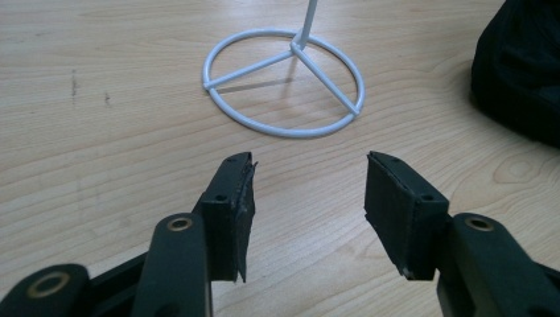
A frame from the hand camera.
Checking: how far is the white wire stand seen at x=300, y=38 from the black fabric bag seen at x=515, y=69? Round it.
0.17 metres or so.

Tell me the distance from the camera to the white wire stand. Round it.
Approximately 0.22 metres.

